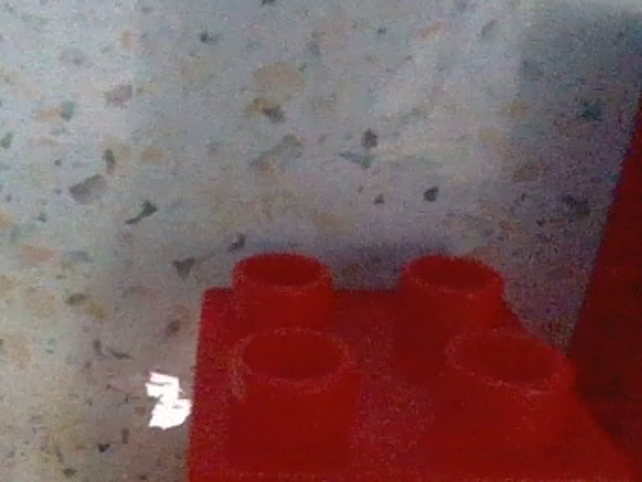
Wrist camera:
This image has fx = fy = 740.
Q: Quick one: depth of pixel (417, 198)? No need to be exact. Reply in plain English.
A: The depth of pixel (417, 198) is 76mm.
Q: Camera-to-pixel (243, 226) range? No need to be exact. Reply in plain English.
A: From the viewpoint of this photo, pixel (243, 226) is 75mm away.
Q: Does pixel (464, 268) fall at a range of less than 100mm from the camera? Write 1 for yes and 0 for no.
A: 1
